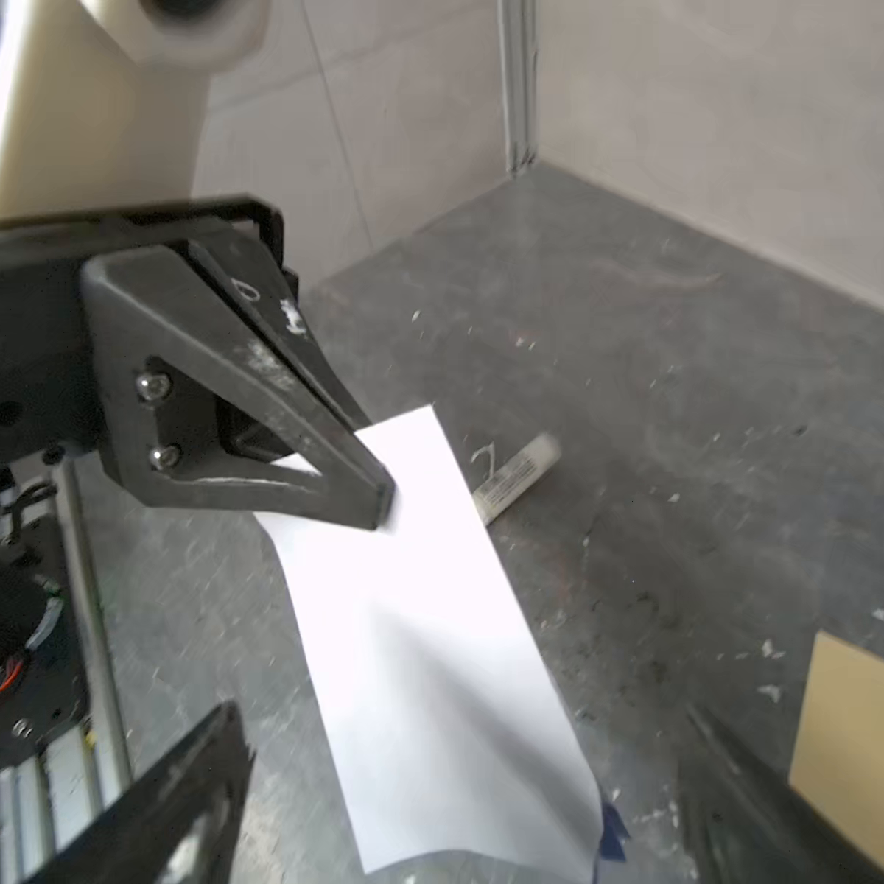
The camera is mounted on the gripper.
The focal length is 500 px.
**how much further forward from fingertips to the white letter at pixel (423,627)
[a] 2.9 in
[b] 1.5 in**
b

